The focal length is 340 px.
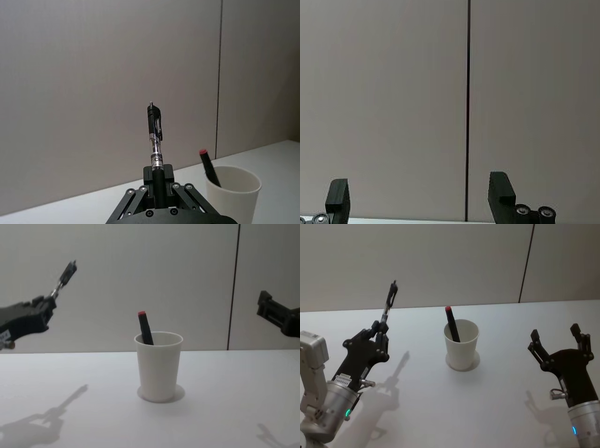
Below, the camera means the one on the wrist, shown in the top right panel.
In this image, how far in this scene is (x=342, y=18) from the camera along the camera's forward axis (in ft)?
1.61

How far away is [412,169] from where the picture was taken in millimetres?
545

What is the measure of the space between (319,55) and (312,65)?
19 millimetres

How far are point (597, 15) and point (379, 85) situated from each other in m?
0.33

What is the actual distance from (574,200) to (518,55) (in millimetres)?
238

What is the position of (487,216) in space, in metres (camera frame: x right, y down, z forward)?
(0.058, 0.164, 0.561)

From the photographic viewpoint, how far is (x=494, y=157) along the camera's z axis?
0.54 m

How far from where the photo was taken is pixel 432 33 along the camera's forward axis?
49.6 centimetres

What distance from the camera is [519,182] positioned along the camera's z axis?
21.52 inches

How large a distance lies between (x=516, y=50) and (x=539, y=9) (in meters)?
0.07

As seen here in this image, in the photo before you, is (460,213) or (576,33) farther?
(460,213)

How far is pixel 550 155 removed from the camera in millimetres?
536

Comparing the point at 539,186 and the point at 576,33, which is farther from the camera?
the point at 539,186

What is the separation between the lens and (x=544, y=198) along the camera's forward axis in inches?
21.72

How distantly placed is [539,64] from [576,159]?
6.07 inches

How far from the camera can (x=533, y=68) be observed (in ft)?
1.66

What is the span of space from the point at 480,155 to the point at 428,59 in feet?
0.55

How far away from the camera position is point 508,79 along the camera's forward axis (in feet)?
1.68

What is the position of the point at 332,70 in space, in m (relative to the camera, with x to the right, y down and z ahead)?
(-0.182, -0.064, 0.510)

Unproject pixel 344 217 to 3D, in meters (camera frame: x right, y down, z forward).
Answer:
(-0.049, 0.049, 0.156)
